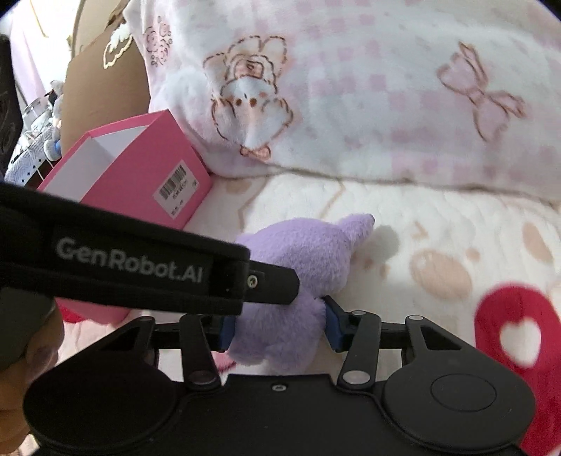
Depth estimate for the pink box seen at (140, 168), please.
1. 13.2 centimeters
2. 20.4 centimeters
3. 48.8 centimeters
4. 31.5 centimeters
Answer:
2.
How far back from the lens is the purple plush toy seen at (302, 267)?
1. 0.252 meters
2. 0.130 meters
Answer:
2.
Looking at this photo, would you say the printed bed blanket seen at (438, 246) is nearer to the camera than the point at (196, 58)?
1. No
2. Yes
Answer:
2.
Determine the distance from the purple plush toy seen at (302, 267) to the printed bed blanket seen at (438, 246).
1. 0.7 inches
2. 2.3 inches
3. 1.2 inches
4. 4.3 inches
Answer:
4.
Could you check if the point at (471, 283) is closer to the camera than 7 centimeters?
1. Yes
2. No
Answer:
2.
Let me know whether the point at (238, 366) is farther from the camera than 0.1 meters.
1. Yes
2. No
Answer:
1.
